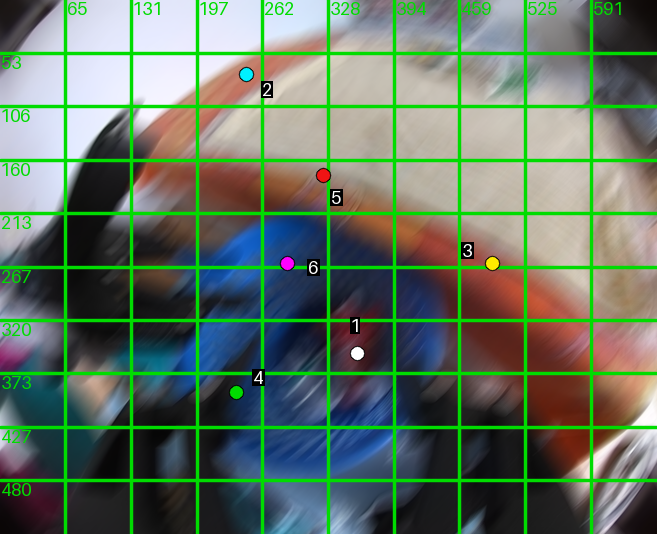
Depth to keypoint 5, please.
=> 20cm.
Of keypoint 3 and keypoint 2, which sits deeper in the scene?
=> Keypoint 2.
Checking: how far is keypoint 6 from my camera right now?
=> 32cm.
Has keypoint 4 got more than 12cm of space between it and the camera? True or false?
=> False.
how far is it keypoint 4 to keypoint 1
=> 29cm.
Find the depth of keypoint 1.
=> 35cm.
